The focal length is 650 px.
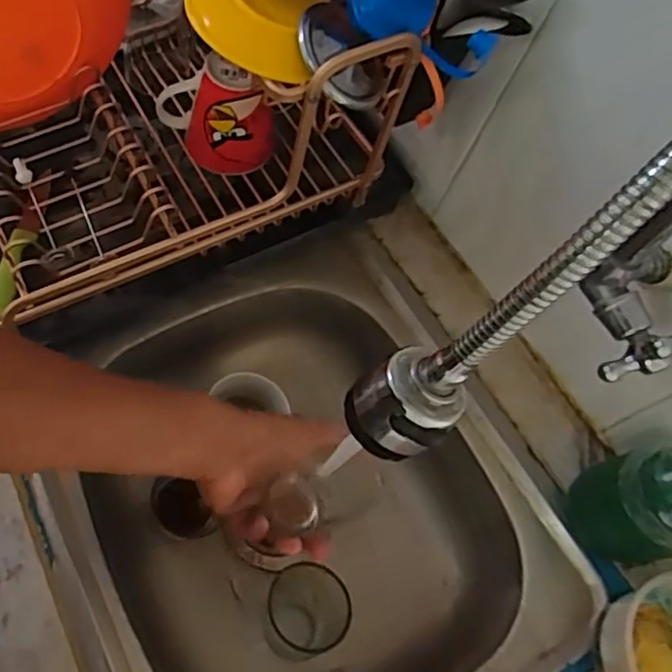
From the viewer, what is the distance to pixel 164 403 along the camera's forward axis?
414 mm

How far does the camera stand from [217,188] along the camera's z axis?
62.6 cm

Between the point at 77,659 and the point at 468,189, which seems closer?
the point at 77,659

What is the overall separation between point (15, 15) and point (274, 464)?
0.392 metres

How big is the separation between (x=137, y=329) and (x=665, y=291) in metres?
0.413

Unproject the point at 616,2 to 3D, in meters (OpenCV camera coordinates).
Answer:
(0.175, -0.220, 0.454)

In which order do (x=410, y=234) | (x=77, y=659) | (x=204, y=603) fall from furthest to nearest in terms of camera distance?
(x=410, y=234) > (x=204, y=603) > (x=77, y=659)

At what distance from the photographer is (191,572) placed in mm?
618

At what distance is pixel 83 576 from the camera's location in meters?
0.489

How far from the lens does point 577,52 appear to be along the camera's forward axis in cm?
48.7

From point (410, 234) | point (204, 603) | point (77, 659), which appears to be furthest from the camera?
point (410, 234)

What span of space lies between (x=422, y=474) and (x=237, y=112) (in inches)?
14.99

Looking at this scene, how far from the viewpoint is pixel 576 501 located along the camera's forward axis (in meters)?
0.591

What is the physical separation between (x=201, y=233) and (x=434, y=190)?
0.834 ft

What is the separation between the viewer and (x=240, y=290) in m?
0.628

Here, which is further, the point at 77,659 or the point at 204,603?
the point at 204,603

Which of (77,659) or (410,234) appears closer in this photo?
(77,659)

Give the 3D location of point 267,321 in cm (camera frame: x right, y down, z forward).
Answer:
(-7.6, -1.7, 65.6)

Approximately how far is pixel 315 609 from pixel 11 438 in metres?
0.372

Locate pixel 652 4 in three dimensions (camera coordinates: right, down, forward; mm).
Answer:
(195, -215, 452)

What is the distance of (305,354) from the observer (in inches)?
26.74

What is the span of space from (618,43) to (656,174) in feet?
0.906

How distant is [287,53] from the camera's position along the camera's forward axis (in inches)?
17.36
